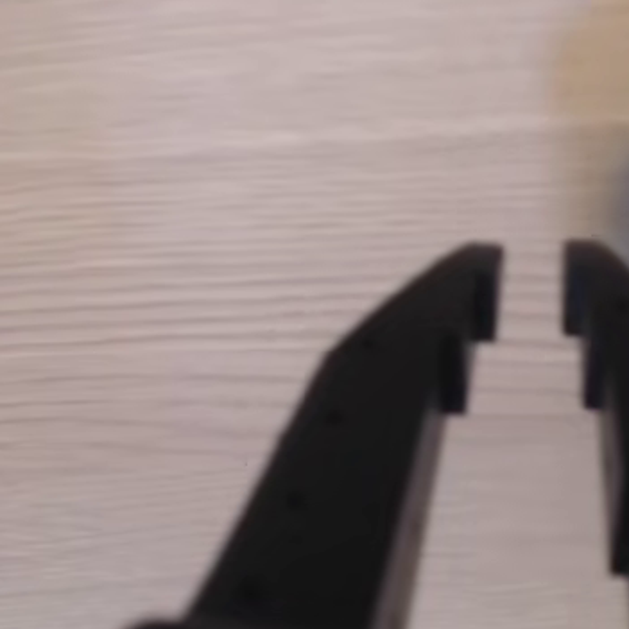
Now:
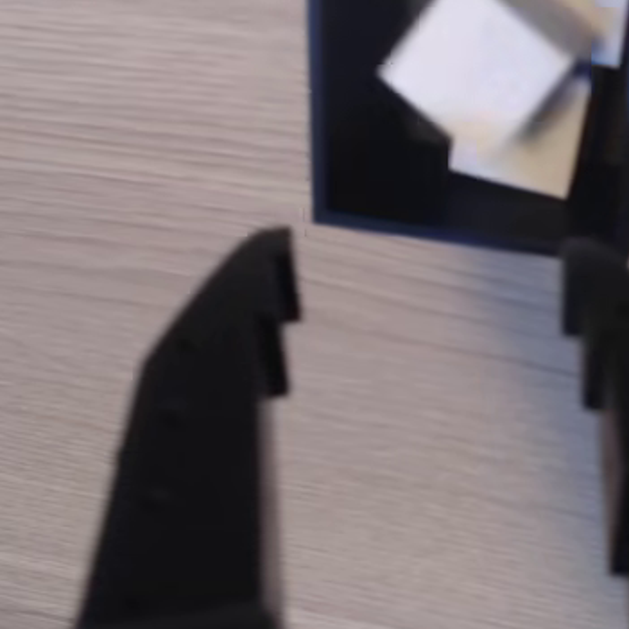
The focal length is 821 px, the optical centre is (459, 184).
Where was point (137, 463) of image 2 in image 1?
on the gripper
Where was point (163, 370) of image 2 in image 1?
on the gripper
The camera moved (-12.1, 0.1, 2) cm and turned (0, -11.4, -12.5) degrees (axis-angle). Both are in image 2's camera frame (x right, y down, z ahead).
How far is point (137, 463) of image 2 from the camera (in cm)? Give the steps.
In image 1: it moves with the camera, so can't triangulate
Depth by eye ≈ 7.6 cm
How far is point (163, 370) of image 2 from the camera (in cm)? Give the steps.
In image 1: it moves with the camera, so can't triangulate
Depth by eye ≈ 9.0 cm
